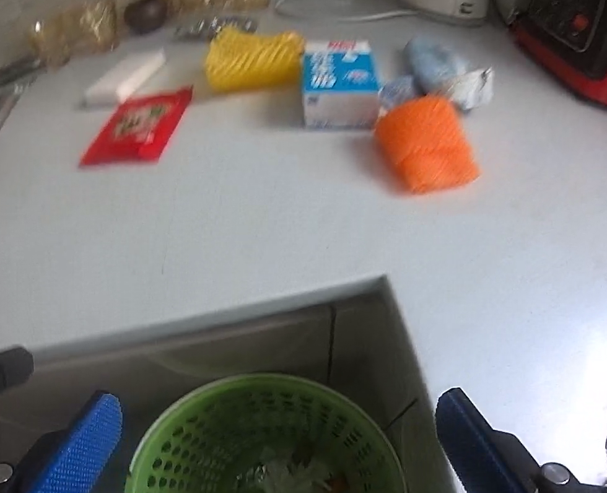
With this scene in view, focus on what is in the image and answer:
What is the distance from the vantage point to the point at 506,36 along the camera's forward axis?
0.483 meters

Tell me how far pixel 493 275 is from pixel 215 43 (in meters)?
0.333

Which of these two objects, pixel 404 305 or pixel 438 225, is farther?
pixel 438 225

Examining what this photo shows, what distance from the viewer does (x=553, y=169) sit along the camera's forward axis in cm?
29.3

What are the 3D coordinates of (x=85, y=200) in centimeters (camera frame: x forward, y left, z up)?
(29.3, 18.8, 4.4)

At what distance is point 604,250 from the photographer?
0.240 m

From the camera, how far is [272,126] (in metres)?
0.331

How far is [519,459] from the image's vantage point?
67 millimetres

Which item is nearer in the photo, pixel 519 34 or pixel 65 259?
pixel 65 259

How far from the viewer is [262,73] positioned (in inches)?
13.64

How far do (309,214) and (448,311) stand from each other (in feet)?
0.374

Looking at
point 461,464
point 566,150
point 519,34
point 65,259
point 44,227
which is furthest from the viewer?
point 519,34

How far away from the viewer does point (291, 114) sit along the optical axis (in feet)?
1.114

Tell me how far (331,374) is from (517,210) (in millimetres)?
259

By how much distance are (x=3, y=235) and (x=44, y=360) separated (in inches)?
5.74

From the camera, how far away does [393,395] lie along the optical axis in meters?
0.296

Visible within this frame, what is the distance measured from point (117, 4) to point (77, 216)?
0.481m

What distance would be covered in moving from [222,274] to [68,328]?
11.5 centimetres

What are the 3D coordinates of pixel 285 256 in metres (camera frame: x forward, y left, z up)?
(0.246, 0.012, -0.007)

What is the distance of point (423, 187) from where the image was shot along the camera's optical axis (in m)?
0.268

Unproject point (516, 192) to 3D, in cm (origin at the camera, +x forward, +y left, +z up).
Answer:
(27.5, -17.3, 4.7)

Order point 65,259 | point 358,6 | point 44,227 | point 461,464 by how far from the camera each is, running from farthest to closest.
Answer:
point 358,6, point 44,227, point 65,259, point 461,464

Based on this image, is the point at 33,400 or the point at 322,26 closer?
the point at 33,400
